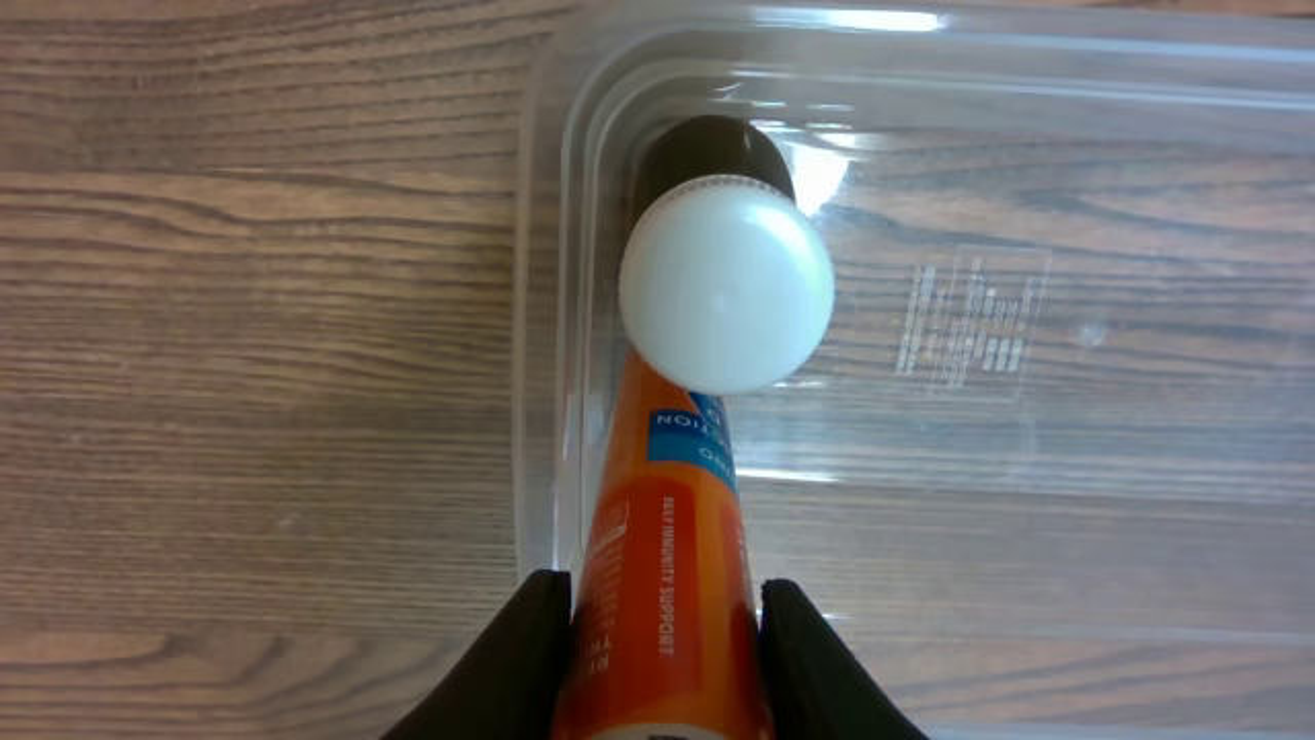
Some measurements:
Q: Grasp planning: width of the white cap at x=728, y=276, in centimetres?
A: 2.8 cm
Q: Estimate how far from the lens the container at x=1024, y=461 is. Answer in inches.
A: 8.8 in
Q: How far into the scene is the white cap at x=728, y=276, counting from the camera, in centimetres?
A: 8.7 cm
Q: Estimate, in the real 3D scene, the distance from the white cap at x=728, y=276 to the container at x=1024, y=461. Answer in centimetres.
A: 18.4 cm
